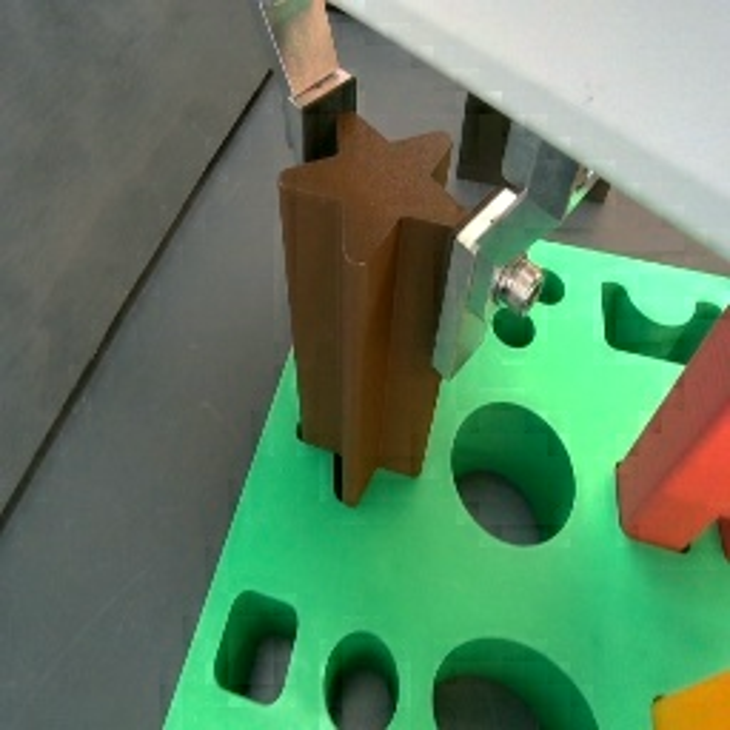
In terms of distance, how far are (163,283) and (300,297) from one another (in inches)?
8.49

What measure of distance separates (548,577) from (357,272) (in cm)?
12.1

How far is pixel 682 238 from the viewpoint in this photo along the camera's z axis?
335 millimetres

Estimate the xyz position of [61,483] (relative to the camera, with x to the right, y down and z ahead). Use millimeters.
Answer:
(-168, 49, 251)

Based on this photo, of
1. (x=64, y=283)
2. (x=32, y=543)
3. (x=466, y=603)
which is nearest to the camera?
(x=466, y=603)

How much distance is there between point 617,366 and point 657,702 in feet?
0.371

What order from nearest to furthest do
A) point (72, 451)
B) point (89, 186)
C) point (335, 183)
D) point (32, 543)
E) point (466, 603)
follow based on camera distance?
point (335, 183), point (466, 603), point (32, 543), point (72, 451), point (89, 186)

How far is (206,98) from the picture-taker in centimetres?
39.4

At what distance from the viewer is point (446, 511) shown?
0.185 metres

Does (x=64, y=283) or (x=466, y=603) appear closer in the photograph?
(x=466, y=603)

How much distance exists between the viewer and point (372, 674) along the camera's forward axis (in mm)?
194

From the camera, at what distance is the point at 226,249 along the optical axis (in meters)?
0.341

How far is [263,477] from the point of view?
19.4cm

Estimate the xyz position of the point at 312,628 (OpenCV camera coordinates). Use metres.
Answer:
(-0.016, 0.072, 0.165)

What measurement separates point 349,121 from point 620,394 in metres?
0.159

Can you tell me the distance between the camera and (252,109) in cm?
43.8

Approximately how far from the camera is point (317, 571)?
0.175m

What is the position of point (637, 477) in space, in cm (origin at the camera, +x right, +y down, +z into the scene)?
(10.9, 3.2, 17.2)

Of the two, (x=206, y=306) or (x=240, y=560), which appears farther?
(x=206, y=306)

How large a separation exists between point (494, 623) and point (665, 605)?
0.212ft

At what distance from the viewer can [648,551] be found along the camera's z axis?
0.175m

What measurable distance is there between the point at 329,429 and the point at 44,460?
188 millimetres
